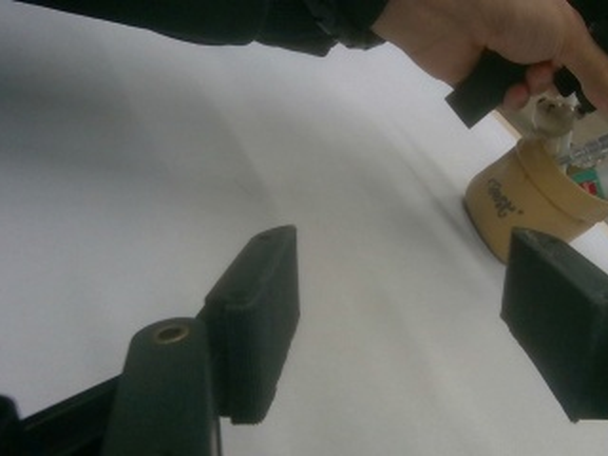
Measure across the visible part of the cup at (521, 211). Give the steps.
Actual size ≈ 7.1 cm
Endpoints: (484, 242), (565, 176)
Apparent size = √((565 - 484)² + (242 - 176)²) = 104 px
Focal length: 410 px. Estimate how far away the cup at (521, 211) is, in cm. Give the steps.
Distance = focal length · actual size / apparent size = 410 · 7.1 / 104 = 28.0 cm
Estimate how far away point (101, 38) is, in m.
0.25
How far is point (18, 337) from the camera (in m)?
0.13
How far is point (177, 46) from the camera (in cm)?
27.8
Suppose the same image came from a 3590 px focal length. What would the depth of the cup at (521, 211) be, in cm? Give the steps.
Distance = focal length · actual size / apparent size = 3590 · 7.1 / 104 = 245.1 cm
